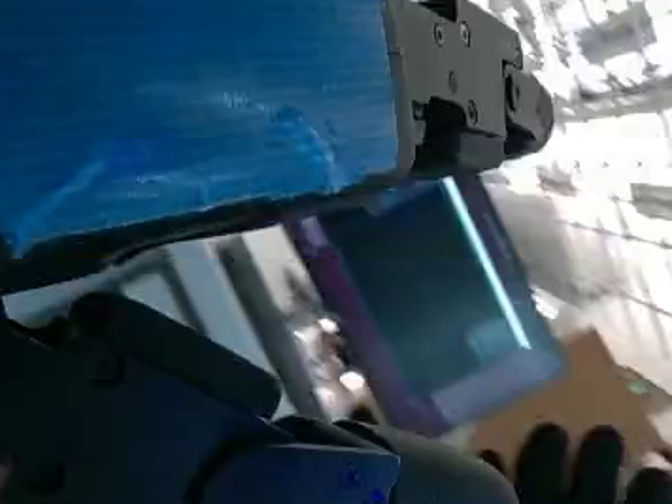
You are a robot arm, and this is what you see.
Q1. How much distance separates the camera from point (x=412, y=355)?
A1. About 1.39 meters from the camera.

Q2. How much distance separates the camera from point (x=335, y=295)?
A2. About 1.37 meters from the camera.

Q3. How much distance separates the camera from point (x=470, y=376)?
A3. About 1.39 meters from the camera.

